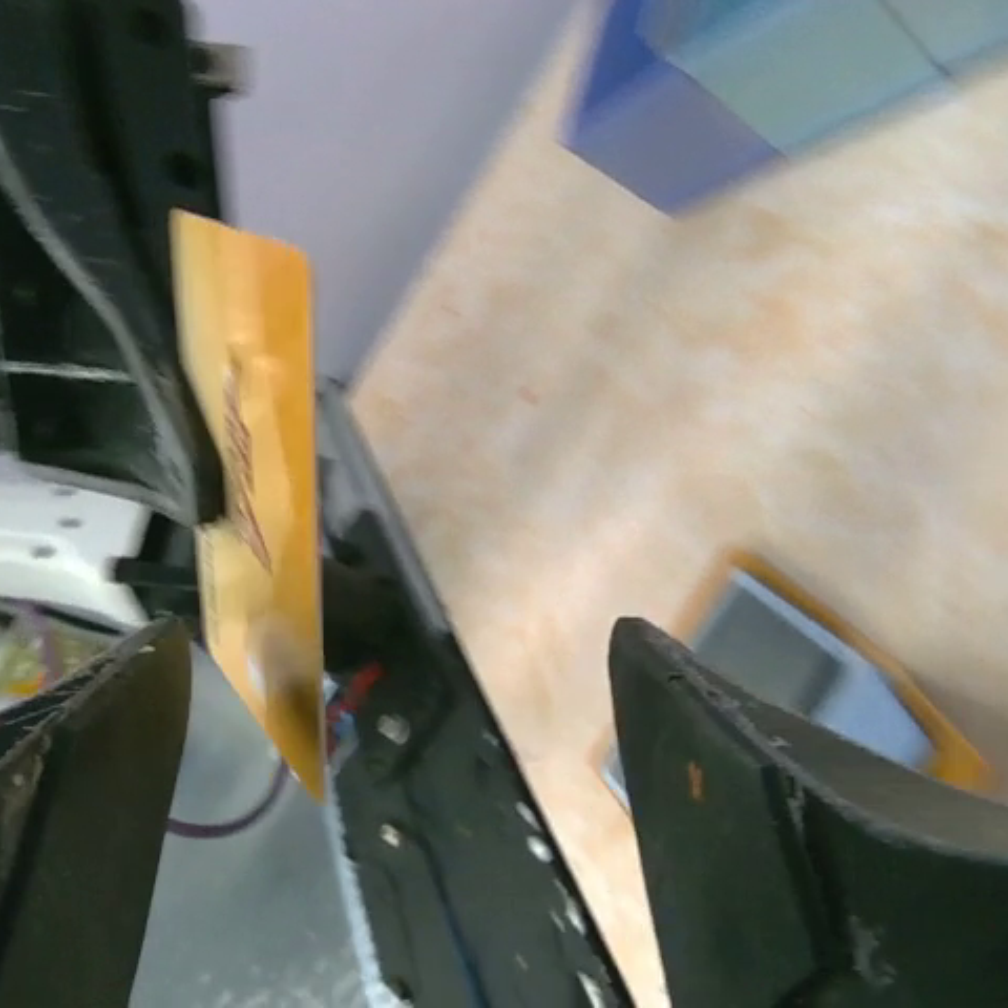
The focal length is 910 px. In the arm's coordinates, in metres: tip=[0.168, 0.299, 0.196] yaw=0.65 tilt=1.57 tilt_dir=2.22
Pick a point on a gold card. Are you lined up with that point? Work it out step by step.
Gold card: at (242, 271)
Going straight down, the gripper lands at: (400, 635)
Offset right in the picture: about 0.026 m (measured parallel to the ground, though from here the point appears left of the landing spot)
Offset up in the picture: about 0.029 m
Picture right, in the arm's axes = (cos(yaw), sin(yaw)) = (cos(0.65), sin(0.65)) = (0.796, 0.605)
Picture up, in the arm's axes = (-sin(yaw), cos(yaw)) = (-0.605, 0.796)
Move = offset right * picture right + offset up * picture up = 0.026 * (0.796, 0.605) + 0.029 * (-0.605, 0.796) = (0.003, 0.039) m
Target = tip + move = (0.168, 0.299) + (0.003, 0.039) = (0.171, 0.338) m
Length of the move = sqrt(0.003^2 + 0.039^2) = 0.039 m
Lined up (within 0.02 m)? 0.039 >= 0.02, so no
